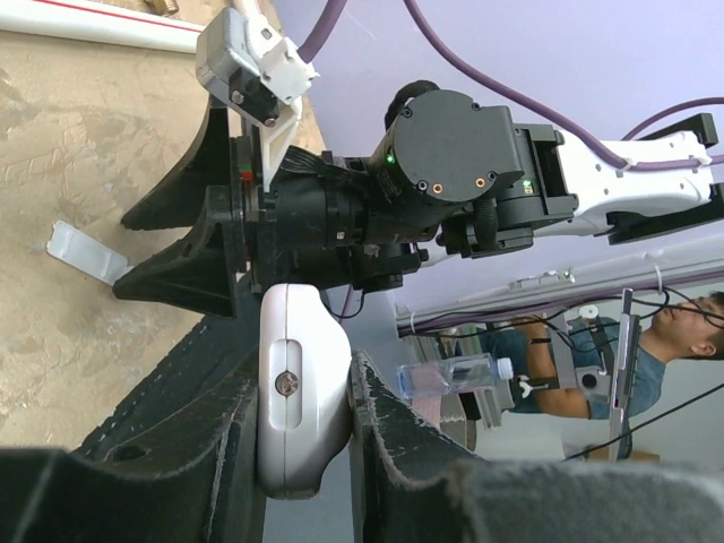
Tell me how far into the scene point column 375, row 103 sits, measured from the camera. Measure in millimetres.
About 749 millimetres from the camera.
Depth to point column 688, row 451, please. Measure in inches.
The depth is 108 inches.
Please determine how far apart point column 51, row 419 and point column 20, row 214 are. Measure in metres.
Best guess: 0.12 metres.
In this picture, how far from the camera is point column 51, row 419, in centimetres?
26 centimetres.
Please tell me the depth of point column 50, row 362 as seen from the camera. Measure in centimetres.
I'd say 27 centimetres.
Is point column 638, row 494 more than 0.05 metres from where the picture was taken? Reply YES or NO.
NO.
